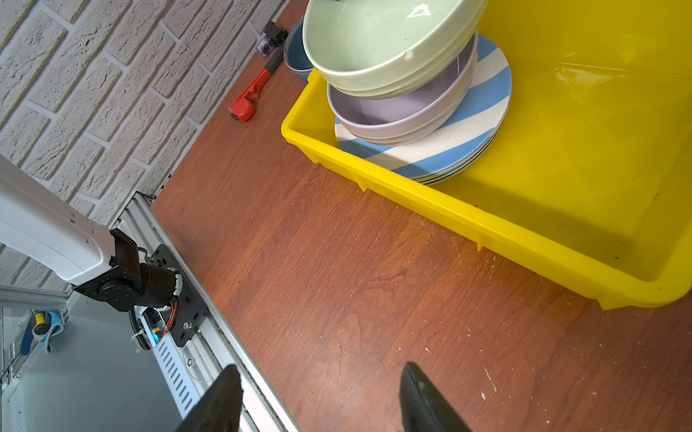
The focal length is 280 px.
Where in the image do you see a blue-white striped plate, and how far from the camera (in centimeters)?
[475,120], 30.9 centimeters

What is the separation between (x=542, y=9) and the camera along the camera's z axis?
0.31 meters

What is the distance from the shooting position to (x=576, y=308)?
0.875 feet

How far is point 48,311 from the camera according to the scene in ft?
1.94

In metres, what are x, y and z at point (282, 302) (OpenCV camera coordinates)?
(-0.091, 0.114, 0.385)

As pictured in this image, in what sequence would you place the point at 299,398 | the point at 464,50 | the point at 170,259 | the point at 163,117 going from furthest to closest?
the point at 163,117 → the point at 170,259 → the point at 299,398 → the point at 464,50

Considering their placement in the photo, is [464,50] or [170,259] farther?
[170,259]

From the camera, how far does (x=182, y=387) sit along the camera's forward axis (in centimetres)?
39.6

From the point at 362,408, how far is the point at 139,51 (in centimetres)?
72.1

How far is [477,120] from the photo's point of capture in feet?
1.01

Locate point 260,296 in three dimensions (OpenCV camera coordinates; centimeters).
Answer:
(-12.9, 11.3, 40.2)

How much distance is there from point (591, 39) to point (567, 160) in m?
0.12

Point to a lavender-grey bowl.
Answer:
(403, 107)

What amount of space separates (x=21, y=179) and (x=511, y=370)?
1.763 ft

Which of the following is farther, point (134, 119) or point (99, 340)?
point (134, 119)

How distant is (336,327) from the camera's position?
34.3 centimetres

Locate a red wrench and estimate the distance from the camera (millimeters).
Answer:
(250, 94), 571 millimeters

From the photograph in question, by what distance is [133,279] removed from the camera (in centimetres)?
38.8

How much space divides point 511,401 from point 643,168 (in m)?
0.23

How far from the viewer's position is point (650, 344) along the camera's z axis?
0.24 metres
